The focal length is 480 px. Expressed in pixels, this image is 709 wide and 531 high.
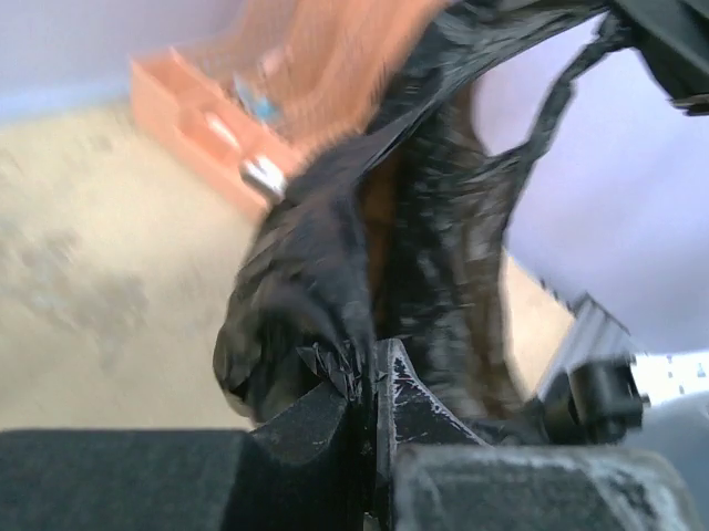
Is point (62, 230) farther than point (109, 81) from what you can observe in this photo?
No

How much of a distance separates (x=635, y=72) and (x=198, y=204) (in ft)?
1.982

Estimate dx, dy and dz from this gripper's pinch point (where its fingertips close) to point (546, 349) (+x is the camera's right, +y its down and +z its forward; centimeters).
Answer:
(28.7, 10.2, 55.4)

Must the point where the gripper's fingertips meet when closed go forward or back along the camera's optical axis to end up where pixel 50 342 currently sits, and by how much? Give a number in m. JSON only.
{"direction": "forward", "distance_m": 0.330}

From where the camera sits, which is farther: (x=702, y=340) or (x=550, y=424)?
(x=702, y=340)

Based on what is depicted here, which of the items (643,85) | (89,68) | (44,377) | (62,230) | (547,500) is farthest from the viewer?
(89,68)

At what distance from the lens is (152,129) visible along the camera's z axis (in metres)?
0.670

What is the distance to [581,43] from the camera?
24.64 inches

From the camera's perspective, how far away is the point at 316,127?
0.775 meters

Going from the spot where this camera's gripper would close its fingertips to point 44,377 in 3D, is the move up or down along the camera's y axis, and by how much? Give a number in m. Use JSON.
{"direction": "down", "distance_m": 0.075}

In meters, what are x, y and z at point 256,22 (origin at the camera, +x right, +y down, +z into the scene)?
(-0.146, -0.368, 0.740)

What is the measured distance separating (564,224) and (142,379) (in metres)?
0.649

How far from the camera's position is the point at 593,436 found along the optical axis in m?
0.504

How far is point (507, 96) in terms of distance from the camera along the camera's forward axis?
2.375ft

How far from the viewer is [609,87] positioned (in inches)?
24.80

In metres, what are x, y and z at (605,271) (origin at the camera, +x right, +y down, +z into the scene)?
(0.424, 0.010, 0.761)

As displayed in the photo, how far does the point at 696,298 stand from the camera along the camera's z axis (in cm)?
69.0

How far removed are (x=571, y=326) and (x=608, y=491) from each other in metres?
0.799

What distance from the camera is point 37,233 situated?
540 mm

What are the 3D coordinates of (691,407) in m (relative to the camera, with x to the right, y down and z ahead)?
(0.364, 0.154, 0.472)

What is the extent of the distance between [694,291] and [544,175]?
29.6 cm

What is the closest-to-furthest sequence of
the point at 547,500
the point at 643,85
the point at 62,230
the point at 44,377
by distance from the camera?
the point at 547,500, the point at 44,377, the point at 62,230, the point at 643,85

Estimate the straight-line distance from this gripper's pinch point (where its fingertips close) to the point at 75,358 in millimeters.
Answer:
428

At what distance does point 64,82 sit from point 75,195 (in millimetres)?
182

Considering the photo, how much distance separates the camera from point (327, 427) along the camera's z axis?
0.270ft

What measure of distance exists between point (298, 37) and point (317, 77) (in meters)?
0.079

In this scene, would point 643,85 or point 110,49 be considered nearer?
point 643,85
